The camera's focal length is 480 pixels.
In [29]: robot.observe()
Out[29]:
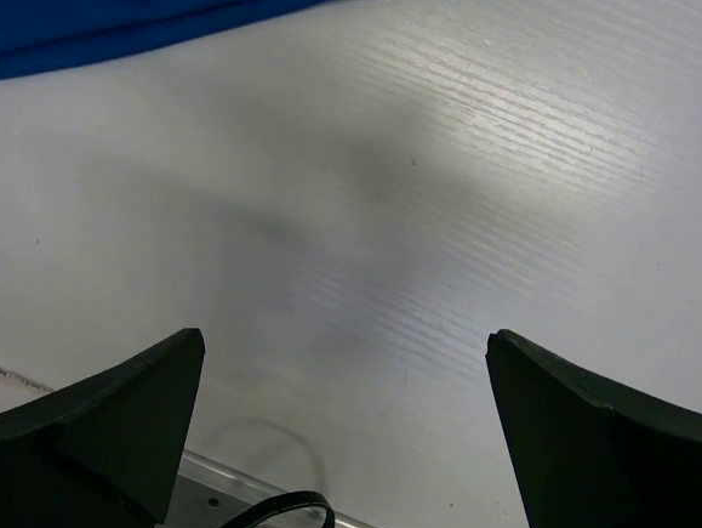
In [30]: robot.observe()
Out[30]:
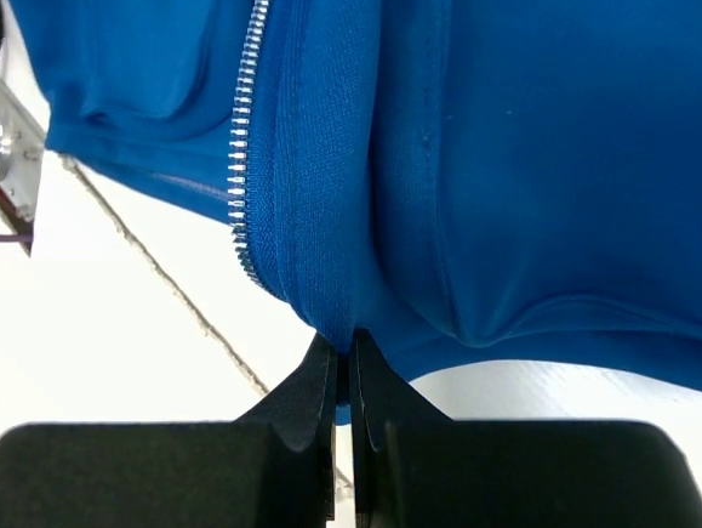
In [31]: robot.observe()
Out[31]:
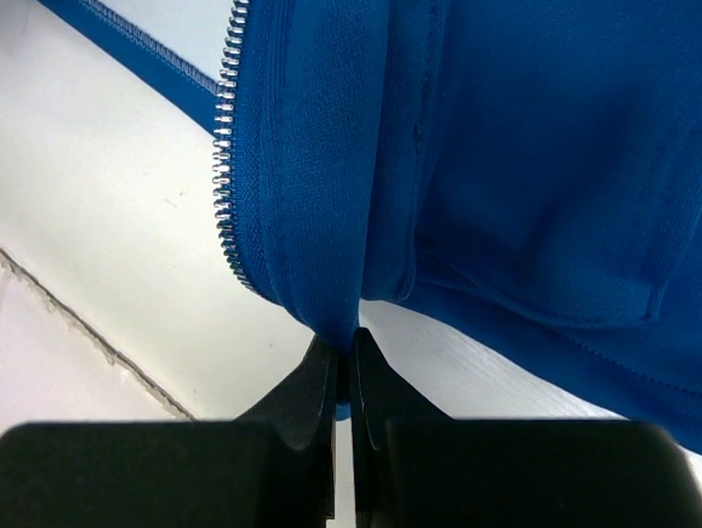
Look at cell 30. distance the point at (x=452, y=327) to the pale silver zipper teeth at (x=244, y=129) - 110 millimeters
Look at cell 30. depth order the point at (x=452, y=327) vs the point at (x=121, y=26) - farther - the point at (x=121, y=26)
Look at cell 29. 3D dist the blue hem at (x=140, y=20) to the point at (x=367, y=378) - 183 millimeters
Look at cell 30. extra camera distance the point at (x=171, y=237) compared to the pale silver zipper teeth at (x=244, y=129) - 224 millimeters
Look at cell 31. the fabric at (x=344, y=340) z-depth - 123 millimeters
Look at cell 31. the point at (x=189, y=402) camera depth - 286 millimeters
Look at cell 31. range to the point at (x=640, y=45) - 135 millimeters
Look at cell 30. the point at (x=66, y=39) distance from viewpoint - 320 millimeters
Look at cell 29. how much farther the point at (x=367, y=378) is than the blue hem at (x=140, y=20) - 43 millimeters
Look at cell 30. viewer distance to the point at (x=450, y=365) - 198 millimeters
